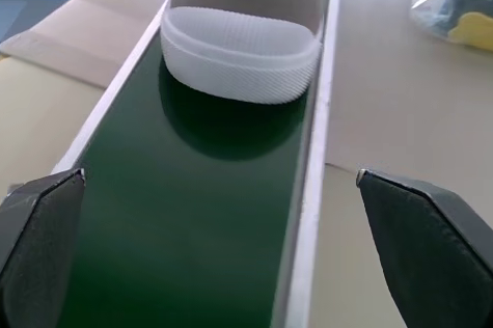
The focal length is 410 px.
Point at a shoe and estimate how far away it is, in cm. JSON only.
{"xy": [242, 25], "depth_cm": 15.0}
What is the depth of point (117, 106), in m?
0.166
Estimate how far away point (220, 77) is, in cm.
15.7
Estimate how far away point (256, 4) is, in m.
0.153
